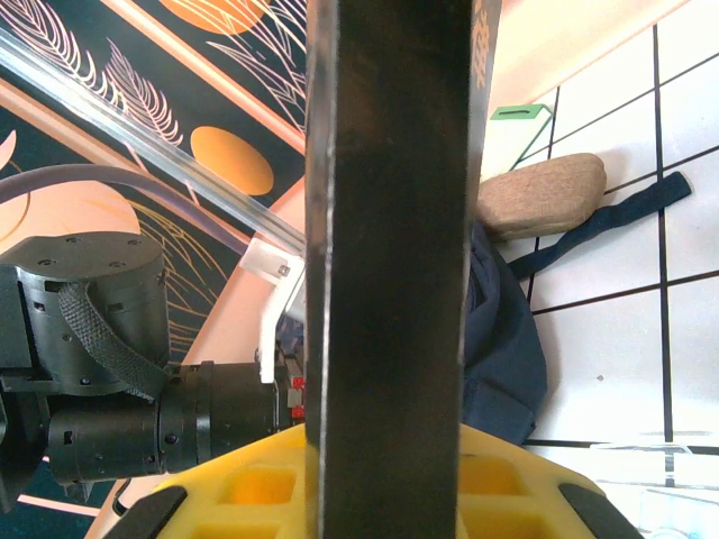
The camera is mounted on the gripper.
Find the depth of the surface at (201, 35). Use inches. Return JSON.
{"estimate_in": 25.3}
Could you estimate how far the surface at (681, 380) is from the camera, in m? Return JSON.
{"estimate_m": 0.234}
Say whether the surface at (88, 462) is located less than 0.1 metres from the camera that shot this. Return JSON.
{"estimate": false}
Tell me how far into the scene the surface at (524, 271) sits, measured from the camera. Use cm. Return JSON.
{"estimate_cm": 37.7}
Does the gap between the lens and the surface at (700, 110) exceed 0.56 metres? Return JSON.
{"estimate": false}
